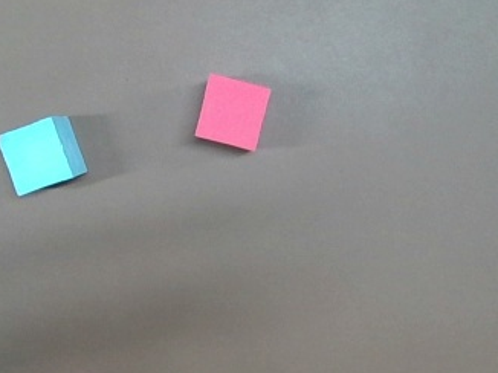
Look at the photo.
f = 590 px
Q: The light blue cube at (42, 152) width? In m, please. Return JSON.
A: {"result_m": 0.070}
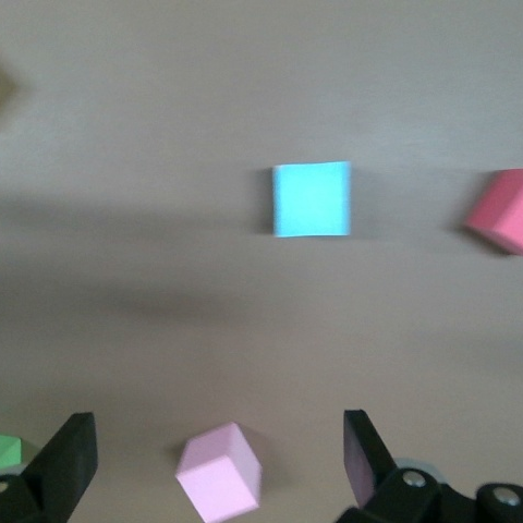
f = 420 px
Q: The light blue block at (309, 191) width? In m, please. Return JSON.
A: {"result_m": 0.061}
